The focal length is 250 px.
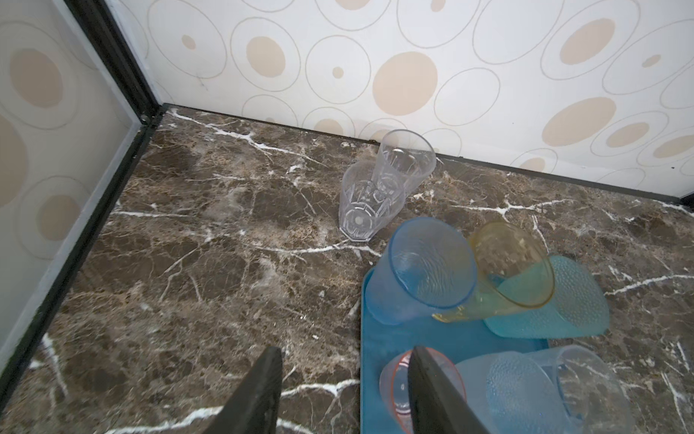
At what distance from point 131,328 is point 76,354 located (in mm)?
51

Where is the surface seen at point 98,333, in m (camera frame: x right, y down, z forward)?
(-0.273, 0.120, 0.276)

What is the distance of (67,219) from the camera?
1.128ft

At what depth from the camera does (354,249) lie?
1.242 ft

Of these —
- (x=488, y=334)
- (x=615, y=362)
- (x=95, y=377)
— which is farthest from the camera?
(x=615, y=362)

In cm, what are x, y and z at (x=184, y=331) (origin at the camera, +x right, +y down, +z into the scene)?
(-18.8, 12.4, 29.2)

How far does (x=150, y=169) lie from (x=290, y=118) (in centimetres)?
23.7

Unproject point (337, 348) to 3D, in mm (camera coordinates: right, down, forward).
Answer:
(-12, 152, 314)

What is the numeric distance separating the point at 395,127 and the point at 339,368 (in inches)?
15.45

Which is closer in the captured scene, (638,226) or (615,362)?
(615,362)

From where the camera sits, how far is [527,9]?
330 millimetres

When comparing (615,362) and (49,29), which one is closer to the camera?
(49,29)

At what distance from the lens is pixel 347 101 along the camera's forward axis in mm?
447

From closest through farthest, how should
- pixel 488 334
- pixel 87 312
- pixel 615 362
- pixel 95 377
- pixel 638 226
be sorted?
pixel 95 377
pixel 87 312
pixel 488 334
pixel 615 362
pixel 638 226

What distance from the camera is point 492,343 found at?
35.0 centimetres

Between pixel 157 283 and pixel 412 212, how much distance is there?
1.219ft

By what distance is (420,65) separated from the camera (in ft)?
1.294

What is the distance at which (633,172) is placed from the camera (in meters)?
0.565

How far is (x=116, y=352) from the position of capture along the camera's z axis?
271mm

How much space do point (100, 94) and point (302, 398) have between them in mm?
491

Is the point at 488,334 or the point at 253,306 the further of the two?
the point at 488,334

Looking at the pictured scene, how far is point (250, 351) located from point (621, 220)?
0.717 metres

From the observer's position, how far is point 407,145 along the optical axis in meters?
0.398
